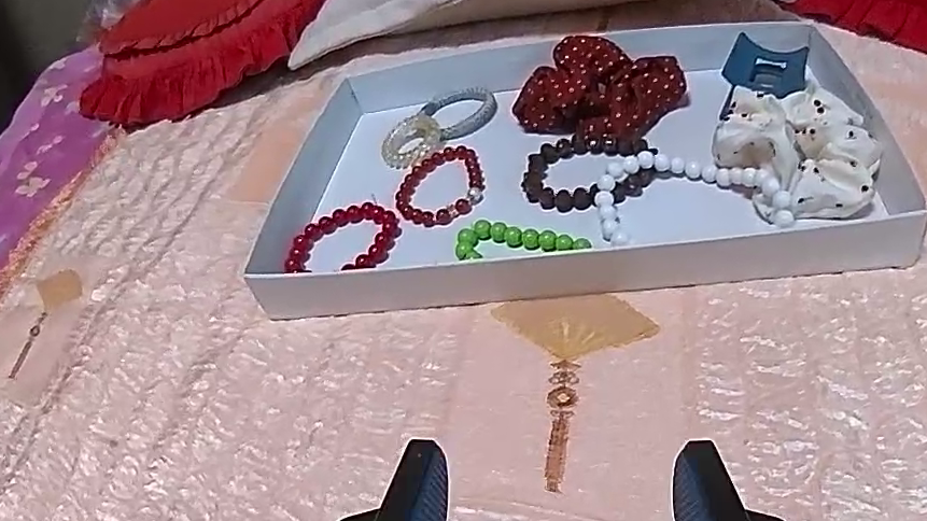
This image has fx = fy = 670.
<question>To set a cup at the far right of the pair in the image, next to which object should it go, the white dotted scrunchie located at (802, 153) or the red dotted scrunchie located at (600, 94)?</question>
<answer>the white dotted scrunchie</answer>
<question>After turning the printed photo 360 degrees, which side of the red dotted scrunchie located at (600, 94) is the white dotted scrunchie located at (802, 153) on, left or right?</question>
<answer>right</answer>
